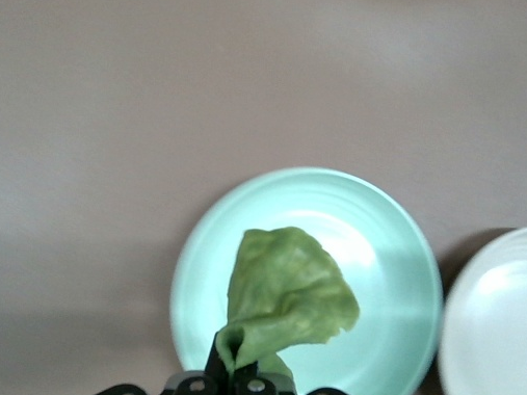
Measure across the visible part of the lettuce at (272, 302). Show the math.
Actual size: about 4.8 cm
Endpoints: (228, 291), (356, 323)
Size in pixels = sqrt((356 - 228)^2 + (323 - 291)^2) = 132 px
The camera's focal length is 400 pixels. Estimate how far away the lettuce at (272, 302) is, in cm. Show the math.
Distance = focal length * actual size / size in pixels = 400 * 4.8 / 132 = 14.5 cm
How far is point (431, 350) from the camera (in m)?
0.301
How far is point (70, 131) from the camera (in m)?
0.297
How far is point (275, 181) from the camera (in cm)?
29.4
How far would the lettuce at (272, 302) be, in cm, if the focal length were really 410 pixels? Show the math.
Distance = focal length * actual size / size in pixels = 410 * 4.8 / 132 = 14.9 cm
